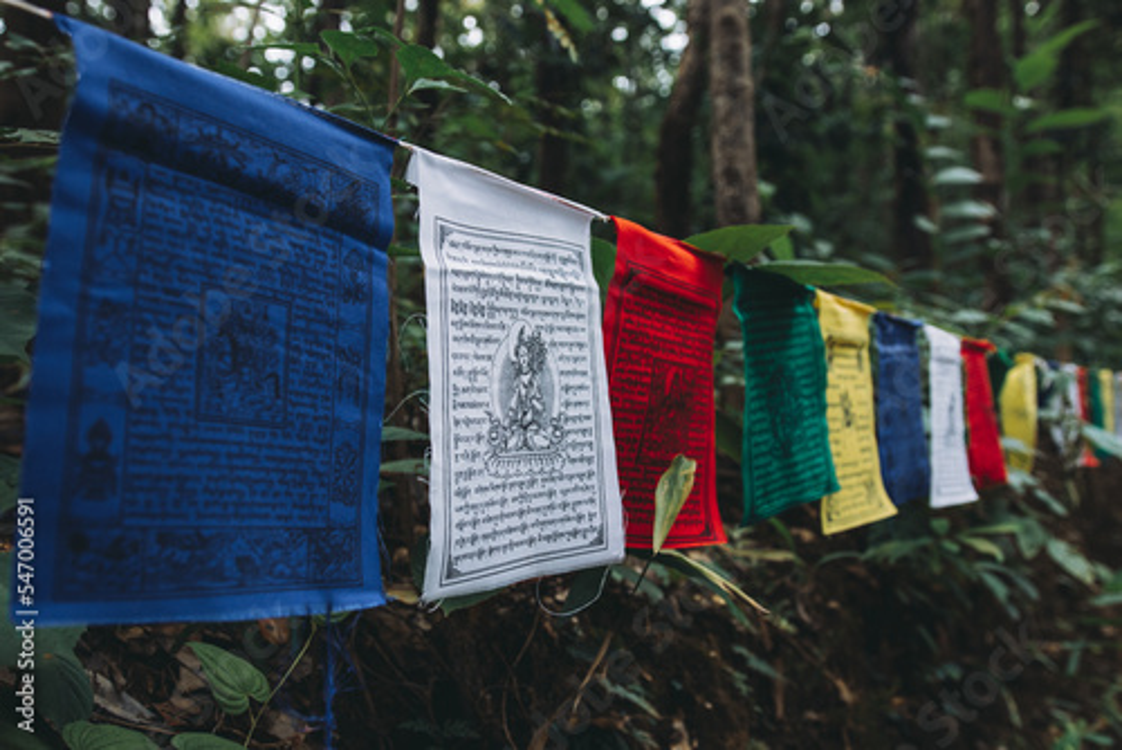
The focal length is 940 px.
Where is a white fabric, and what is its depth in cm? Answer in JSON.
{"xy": [514, 385], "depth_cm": 59.0}
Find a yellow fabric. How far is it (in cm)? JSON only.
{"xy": [851, 418], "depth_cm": 91.0}
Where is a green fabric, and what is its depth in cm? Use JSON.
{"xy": [782, 396], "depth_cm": 82.5}
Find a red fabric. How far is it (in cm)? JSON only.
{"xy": [663, 378], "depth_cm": 71.4}
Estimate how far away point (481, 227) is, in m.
0.593
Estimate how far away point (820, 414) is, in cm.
86.0
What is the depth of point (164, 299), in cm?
46.0
